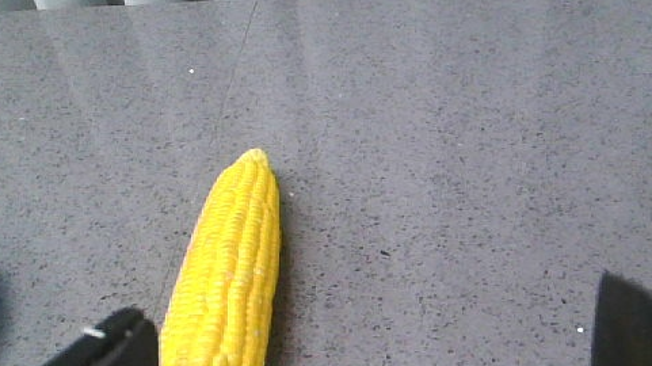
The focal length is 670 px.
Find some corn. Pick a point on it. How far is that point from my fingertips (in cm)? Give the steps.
Where the fingertips would meet: at (384, 351), depth ≈ 11.7 cm
Corn: at (225, 286), depth ≈ 30.3 cm
Ahead = object depth - fingertip depth = 30.3 - 11.7 = 18.6 cm
Right of the fingertips ≈ -6.7 cm
Down from the fingertips ≈ 2.2 cm
Straight-line distance = sqrt(ahead^2 + right^2 + down^2) = sqrt(18.6^2 + (-6.7)^2 + 2.2^2) = 19.9 cm
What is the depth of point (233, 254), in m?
0.320
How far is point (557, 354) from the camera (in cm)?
32.1
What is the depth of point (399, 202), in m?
0.415
